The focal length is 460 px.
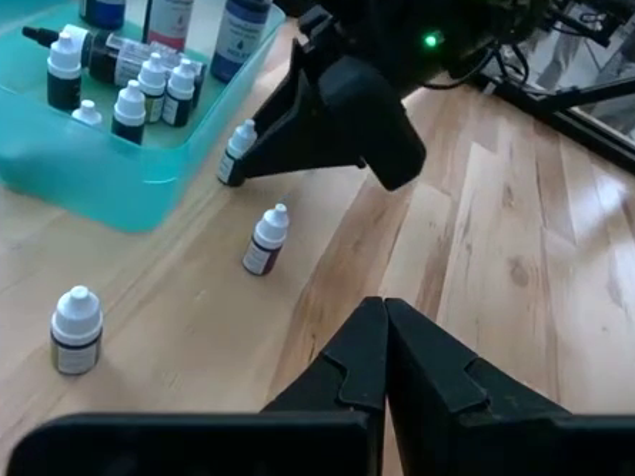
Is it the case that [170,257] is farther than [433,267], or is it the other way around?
[433,267]

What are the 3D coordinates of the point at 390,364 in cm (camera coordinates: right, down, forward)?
(1.4, 2.4, 8.5)

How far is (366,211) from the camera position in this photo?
36.7 centimetres

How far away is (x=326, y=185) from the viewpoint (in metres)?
0.373

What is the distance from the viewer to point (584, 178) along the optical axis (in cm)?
59.9

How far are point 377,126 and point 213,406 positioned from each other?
0.152m

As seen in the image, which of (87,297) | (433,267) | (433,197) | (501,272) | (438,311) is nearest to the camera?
(87,297)

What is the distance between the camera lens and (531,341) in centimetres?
33.2

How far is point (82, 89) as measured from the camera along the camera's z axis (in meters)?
0.346

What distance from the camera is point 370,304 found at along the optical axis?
0.101 meters

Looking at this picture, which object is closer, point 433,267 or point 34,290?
point 34,290

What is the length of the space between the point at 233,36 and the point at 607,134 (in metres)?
0.618

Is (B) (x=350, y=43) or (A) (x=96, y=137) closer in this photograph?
(A) (x=96, y=137)

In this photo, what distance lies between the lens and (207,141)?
0.307 m

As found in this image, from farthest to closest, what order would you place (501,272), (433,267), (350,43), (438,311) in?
(501,272) → (433,267) → (438,311) → (350,43)

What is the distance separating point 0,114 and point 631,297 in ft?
1.691

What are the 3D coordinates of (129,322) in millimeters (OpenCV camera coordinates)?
(-92, 42, 233)

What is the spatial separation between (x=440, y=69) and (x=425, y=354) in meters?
0.219

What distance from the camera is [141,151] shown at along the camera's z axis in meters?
0.234

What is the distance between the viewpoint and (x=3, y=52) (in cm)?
34.3

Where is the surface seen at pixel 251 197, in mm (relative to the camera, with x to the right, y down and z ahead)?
(-46, -29, 331)

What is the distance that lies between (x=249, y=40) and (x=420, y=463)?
1.228 feet

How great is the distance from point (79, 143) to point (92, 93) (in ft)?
0.450
